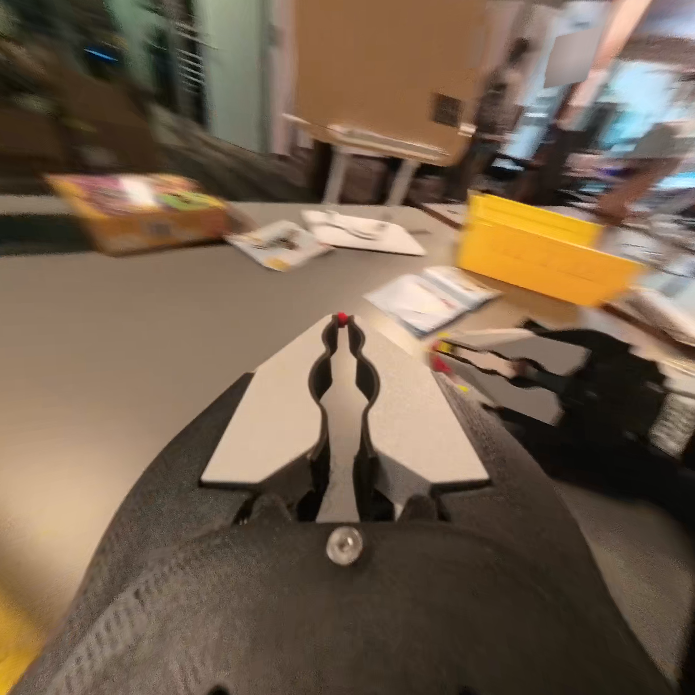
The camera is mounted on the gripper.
Question: Does pixel (233, 80) appear deeper in the image than pixel (426, 48)?
Answer: Yes.

Question: Of pixel (7, 349) and pixel (276, 93), which is a longer way from the camera?
Answer: Pixel (276, 93).

Question: For this image, determine the depth of pixel (529, 50). Measure in cm.
Answer: ~488.5 cm.

Question: distance camera pixel (320, 656)
Measure in cm.
Answer: ~3.9 cm.

